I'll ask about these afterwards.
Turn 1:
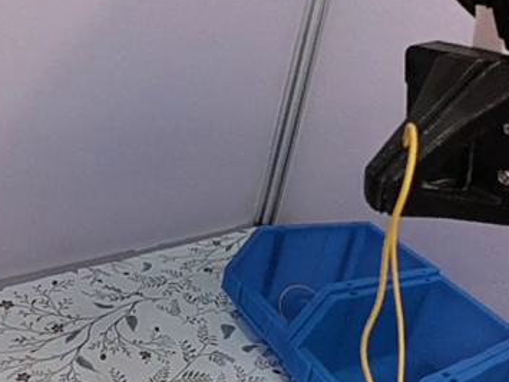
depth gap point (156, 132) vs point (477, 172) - 0.503 m
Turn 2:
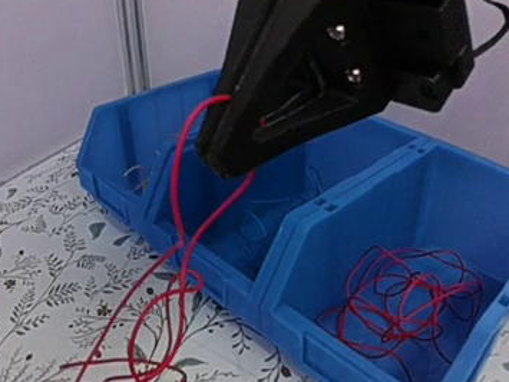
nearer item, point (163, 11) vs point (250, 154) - point (250, 154)
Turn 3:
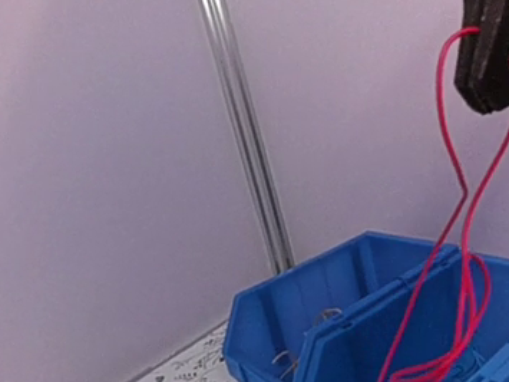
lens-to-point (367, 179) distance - 0.696 m
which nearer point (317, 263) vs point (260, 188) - point (317, 263)
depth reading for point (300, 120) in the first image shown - 0.894 m
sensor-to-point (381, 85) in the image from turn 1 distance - 0.776 m
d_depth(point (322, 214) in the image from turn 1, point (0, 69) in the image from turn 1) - 0.402 m
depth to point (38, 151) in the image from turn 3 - 0.571 m
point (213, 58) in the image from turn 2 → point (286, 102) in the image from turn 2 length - 0.595 m
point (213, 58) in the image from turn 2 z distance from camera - 0.753 m
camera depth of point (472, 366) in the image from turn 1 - 0.426 m
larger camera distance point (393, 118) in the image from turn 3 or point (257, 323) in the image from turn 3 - point (393, 118) in the image from turn 3
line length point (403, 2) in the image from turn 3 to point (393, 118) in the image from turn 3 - 0.156 m
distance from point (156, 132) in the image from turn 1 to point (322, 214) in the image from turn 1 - 0.352 m
